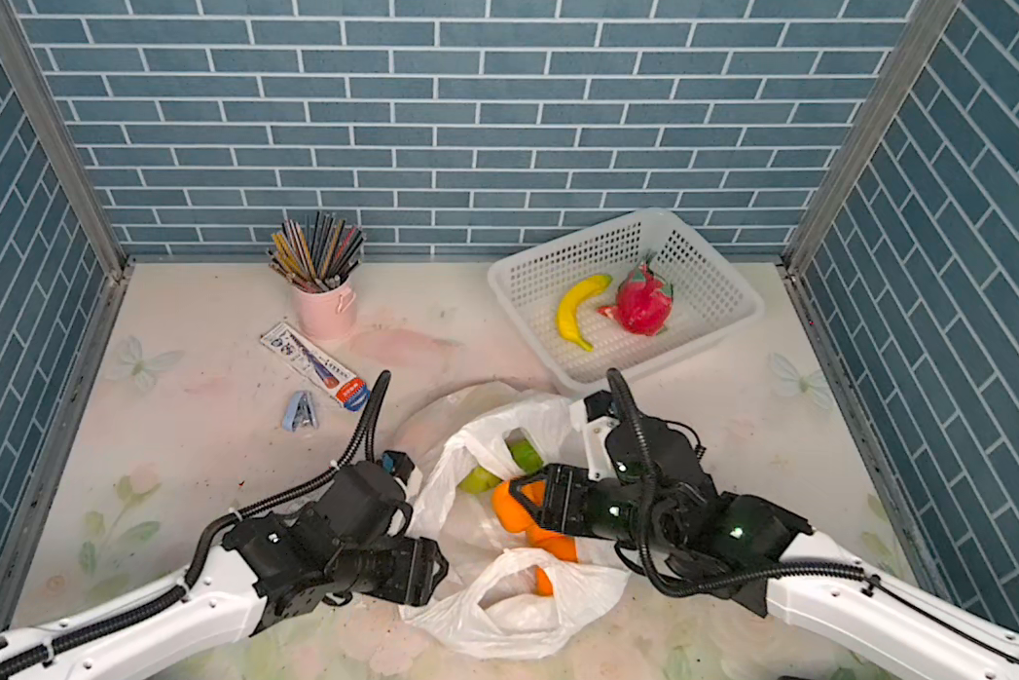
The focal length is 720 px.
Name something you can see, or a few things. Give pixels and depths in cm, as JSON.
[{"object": "pink pencil cup", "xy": [327, 317], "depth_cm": 109.1}, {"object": "coloured pencils bunch", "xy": [320, 251], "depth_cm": 107.4}]
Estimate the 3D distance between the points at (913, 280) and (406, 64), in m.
0.760
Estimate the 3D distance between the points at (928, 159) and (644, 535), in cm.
70.9
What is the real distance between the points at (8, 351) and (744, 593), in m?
0.922
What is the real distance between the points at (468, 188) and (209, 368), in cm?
49.7
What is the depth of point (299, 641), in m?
0.841
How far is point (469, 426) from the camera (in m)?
0.812
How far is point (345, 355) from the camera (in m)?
1.112
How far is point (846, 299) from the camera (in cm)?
114.0
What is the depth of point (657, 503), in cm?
60.7
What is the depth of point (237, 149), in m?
1.100
